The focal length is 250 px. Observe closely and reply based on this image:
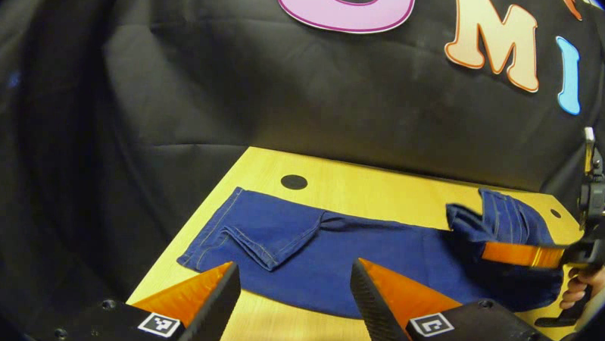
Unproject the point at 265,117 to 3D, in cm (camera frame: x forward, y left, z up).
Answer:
(52.6, 8.3, 13.6)

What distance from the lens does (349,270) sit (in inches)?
11.38

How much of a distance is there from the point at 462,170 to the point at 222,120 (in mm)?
617

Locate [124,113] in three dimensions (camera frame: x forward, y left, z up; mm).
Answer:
(495, 468, 169)

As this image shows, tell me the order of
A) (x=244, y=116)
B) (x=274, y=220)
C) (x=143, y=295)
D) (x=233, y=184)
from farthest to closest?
1. (x=244, y=116)
2. (x=233, y=184)
3. (x=274, y=220)
4. (x=143, y=295)

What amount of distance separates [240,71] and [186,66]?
0.458ft

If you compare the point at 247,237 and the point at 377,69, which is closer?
the point at 247,237

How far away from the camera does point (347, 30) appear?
15.73 inches

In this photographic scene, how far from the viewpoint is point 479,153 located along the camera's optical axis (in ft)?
1.619

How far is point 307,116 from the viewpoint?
51.2cm

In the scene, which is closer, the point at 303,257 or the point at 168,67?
the point at 303,257

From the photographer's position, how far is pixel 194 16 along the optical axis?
400 mm

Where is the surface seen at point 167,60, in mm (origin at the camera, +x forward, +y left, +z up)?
(457, 321, 298)

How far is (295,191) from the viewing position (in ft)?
1.464

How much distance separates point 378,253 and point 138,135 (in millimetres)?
635

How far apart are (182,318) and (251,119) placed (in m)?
0.506

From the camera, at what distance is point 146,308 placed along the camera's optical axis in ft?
0.244

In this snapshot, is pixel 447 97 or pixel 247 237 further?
pixel 447 97

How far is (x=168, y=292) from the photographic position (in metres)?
0.093

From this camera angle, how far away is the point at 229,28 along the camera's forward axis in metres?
0.419

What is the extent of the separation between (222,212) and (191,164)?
0.296 meters

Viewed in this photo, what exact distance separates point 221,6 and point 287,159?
0.430 meters

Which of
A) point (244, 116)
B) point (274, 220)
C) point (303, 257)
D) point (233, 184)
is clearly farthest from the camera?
point (244, 116)
